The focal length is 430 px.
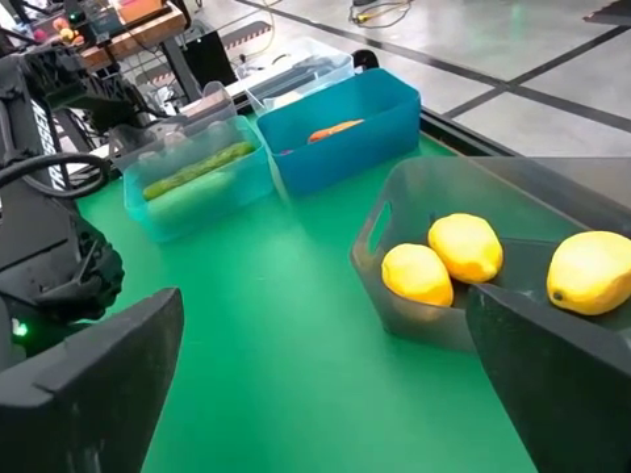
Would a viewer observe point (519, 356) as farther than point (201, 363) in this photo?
No

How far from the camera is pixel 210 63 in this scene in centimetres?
277.3

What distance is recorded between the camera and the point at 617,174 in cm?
32.4

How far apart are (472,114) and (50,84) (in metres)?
2.34

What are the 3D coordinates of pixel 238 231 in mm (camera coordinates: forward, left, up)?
(525, 96, 6)

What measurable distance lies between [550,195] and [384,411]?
0.22 metres

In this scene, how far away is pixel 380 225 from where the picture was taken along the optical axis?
41.4 centimetres

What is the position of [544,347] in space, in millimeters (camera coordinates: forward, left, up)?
(82, -42, -20)

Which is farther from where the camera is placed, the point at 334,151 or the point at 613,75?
the point at 613,75

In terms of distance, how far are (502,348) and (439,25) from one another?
3.80 meters

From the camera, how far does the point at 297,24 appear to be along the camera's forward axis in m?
4.14

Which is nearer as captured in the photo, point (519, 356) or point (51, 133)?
point (519, 356)

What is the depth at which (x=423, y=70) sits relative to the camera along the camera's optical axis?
2916 millimetres

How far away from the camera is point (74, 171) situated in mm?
787

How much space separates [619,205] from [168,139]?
0.56 metres

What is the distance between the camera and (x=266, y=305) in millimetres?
424

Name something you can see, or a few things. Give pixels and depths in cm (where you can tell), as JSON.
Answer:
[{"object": "grey translucent tub", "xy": [515, 184], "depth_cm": 37.6}, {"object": "clear tub", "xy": [192, 197]}, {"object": "ribbed green cucumber", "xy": [197, 171]}]

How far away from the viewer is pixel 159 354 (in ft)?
0.30
